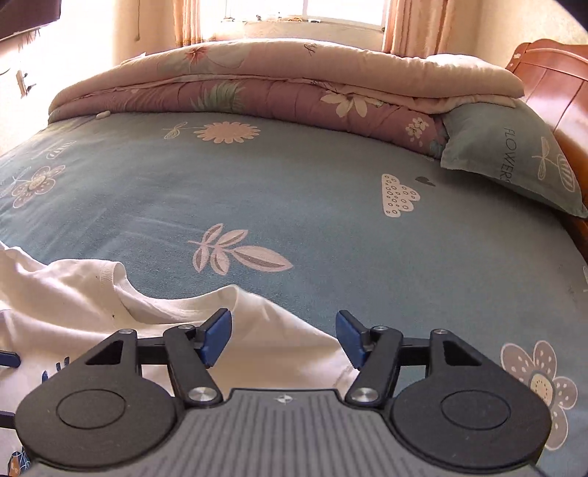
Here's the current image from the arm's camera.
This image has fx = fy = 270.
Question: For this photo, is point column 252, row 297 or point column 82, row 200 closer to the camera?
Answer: Point column 252, row 297.

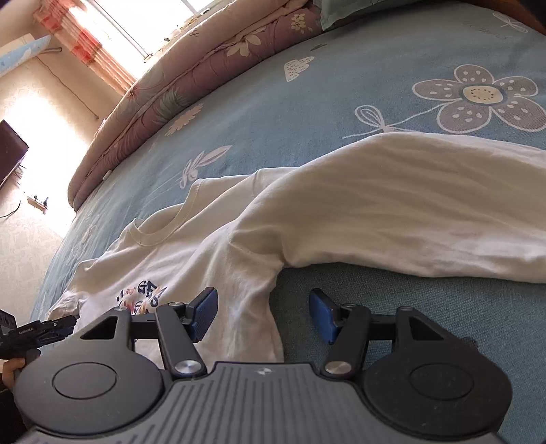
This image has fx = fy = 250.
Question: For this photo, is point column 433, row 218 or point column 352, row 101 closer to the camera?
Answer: Point column 433, row 218.

